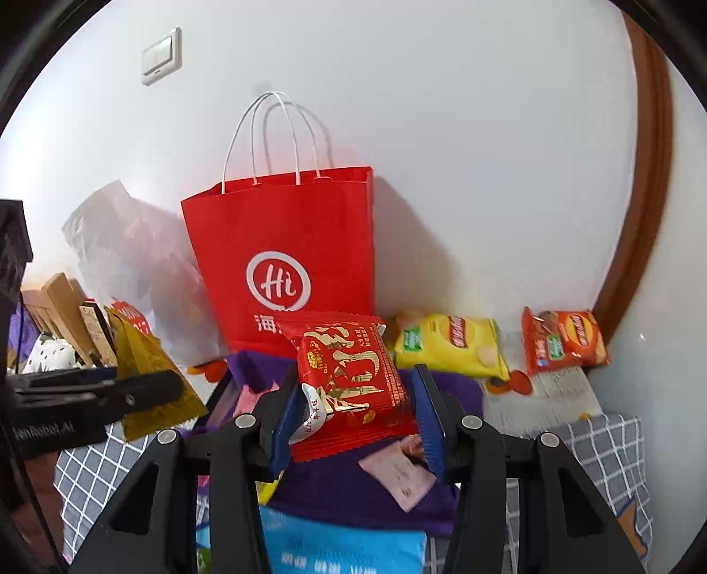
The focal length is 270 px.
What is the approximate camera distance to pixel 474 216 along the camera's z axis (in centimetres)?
35.3

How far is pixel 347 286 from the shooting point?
30.6 centimetres

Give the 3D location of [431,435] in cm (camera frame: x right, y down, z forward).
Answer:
(2.3, 4.3, 7.8)

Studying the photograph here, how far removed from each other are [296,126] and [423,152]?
16.8 centimetres

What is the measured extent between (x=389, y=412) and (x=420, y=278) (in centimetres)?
34.4

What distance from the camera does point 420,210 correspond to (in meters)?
0.358

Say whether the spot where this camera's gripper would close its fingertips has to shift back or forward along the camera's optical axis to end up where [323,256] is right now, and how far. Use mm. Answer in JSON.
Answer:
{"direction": "forward", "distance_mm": 160}

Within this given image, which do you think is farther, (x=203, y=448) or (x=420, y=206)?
(x=420, y=206)

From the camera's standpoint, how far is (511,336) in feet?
1.467

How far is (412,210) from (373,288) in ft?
0.421

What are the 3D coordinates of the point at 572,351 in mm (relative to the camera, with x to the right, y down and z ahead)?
(360, 86, 352)

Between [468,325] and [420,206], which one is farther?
[468,325]

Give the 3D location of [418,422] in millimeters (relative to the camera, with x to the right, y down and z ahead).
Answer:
(22, 46, 94)

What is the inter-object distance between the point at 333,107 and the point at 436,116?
0.429ft

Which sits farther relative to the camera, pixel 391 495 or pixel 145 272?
pixel 145 272

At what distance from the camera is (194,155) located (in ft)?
1.039

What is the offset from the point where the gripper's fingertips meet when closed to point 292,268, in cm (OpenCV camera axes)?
(-7.7, -7.3, 17.4)

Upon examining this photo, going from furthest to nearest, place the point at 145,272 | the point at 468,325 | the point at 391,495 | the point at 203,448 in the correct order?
the point at 468,325, the point at 145,272, the point at 391,495, the point at 203,448

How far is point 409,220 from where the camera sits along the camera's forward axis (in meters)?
0.369

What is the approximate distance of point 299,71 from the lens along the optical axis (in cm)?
24.8

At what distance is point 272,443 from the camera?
0.069 metres

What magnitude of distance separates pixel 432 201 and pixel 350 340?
30.2cm

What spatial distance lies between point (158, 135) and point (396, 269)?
458 mm

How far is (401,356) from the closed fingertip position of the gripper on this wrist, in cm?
25.2

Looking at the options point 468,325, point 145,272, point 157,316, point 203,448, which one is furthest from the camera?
point 468,325

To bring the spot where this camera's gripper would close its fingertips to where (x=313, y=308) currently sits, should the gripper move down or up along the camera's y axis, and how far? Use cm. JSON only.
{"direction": "up", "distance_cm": 2.7}

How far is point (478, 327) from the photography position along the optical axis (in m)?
0.404
